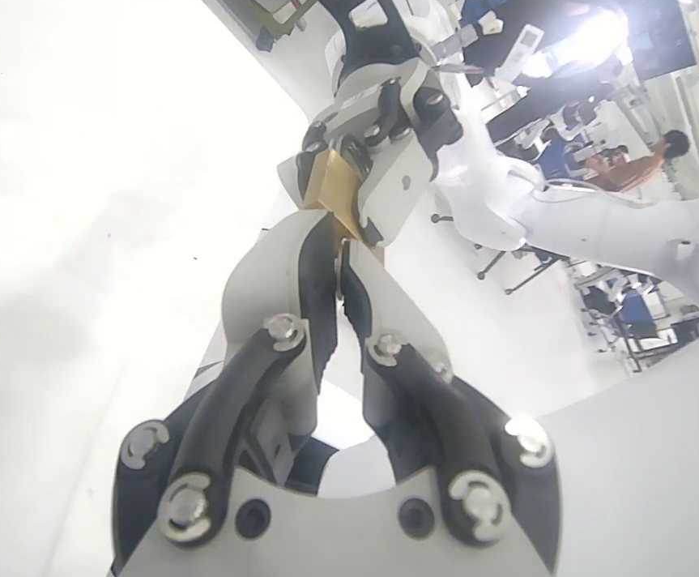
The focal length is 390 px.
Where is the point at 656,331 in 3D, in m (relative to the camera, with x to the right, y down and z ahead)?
(3.390, 0.480, 4.222)

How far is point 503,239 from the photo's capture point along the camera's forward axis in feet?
1.753

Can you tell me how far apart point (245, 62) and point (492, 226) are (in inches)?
18.01

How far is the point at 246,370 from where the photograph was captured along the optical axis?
8.6 cm

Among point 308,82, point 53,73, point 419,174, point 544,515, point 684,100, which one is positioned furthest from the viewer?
point 684,100

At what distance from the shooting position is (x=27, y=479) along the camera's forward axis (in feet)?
0.860

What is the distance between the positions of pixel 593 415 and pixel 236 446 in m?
0.373

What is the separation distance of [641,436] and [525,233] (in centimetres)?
29.1

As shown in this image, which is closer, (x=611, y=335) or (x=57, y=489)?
(x=57, y=489)

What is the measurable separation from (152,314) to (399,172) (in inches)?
12.00

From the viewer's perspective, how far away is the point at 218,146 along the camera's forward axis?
1.594ft

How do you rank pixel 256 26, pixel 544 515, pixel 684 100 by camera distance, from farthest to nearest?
pixel 684 100, pixel 256 26, pixel 544 515

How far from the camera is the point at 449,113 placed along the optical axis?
0.550ft

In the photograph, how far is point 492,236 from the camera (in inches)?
21.00

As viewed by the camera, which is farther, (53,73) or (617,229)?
(617,229)

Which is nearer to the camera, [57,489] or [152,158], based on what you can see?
[57,489]

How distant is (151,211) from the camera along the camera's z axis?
39.0 centimetres

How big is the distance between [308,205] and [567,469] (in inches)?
13.21

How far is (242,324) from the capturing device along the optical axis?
10.1cm

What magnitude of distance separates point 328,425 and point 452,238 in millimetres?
2093

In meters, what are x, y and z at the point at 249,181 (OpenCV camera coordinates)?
(-0.136, -0.143, 0.510)

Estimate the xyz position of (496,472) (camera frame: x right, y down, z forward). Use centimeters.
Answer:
(2.5, 3.1, 6.9)

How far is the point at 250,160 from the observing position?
52.4 cm
